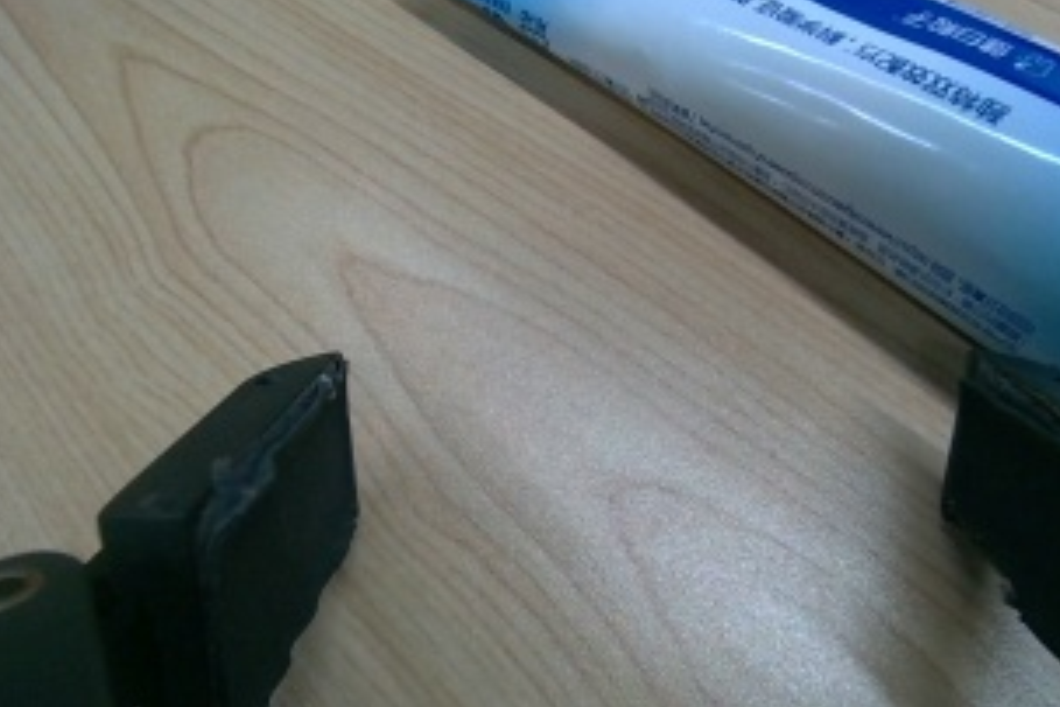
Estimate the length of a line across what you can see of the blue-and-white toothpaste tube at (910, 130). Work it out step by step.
Real span ≈ 3.7 cm
Opposite edges: (850, 251), (971, 10)
Span in the image = √((971 − 850)² + (251 − 10)²) = 270 px
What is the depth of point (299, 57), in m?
0.15
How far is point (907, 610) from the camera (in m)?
0.10
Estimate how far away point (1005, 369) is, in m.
0.08
